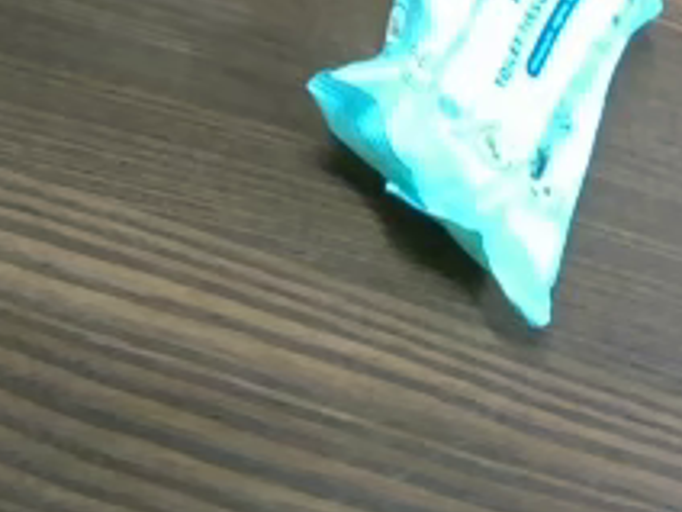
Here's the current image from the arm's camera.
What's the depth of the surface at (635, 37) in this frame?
Approximately 352 mm.
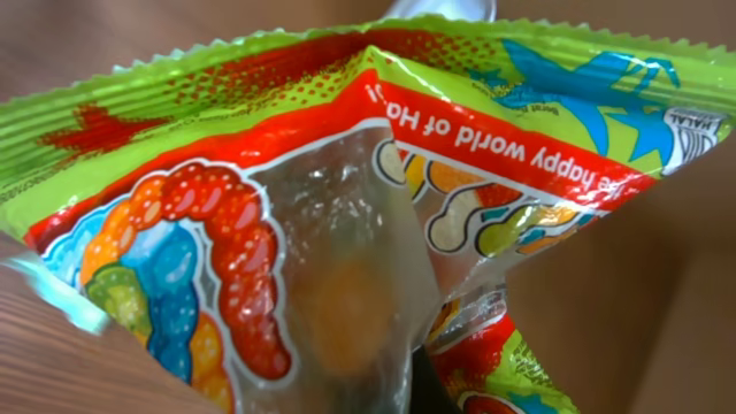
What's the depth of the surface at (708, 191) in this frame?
Approximately 582 mm.
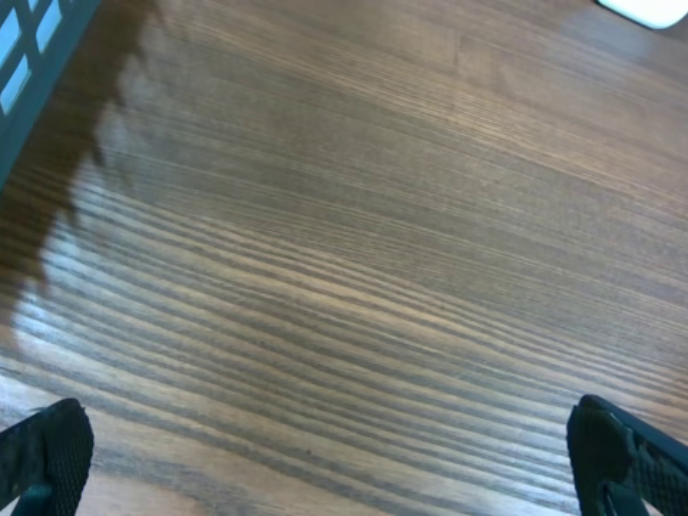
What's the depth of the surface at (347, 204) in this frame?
Approximately 275 mm.
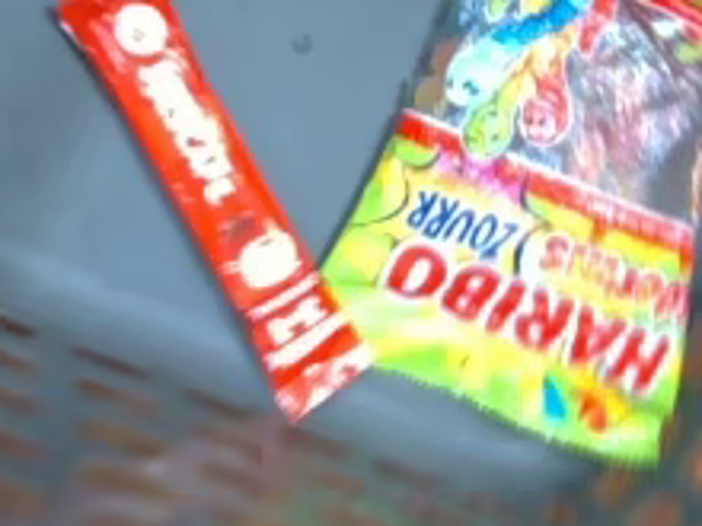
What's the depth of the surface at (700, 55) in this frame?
Approximately 351 mm.
